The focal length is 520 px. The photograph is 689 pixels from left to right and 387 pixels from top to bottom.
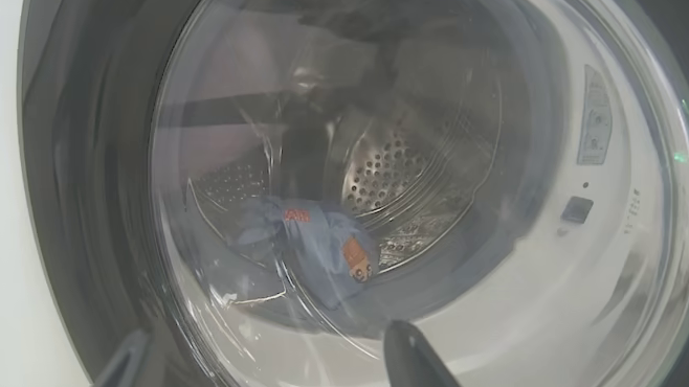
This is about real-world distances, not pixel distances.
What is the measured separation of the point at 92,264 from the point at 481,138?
31.6 cm

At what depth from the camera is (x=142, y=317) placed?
0.35 m

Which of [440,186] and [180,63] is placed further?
[440,186]

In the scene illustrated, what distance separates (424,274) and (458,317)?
5.0cm

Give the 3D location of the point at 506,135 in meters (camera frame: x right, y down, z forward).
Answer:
(0.127, -0.044, 0.423)

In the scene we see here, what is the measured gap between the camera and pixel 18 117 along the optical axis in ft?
0.99

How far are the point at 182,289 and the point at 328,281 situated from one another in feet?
0.45

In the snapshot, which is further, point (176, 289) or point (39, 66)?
point (176, 289)

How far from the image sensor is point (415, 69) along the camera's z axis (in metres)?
0.40

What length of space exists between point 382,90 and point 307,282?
178mm

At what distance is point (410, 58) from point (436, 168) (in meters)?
0.10

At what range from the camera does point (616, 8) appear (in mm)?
345

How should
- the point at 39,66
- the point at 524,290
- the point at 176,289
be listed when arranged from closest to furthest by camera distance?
the point at 39,66, the point at 176,289, the point at 524,290

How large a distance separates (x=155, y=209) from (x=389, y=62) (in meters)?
0.21

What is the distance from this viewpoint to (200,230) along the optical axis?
39.7cm

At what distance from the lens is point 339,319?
450 mm

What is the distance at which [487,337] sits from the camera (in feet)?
1.54

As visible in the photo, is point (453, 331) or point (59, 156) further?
point (453, 331)

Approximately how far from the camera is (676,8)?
1.086 ft

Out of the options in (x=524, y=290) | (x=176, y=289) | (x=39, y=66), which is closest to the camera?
(x=39, y=66)

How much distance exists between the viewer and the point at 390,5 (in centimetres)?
36.5

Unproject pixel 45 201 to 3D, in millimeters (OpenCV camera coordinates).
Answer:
(-199, 5, 318)

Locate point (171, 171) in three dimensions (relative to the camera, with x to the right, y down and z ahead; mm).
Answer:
(-126, -16, 361)
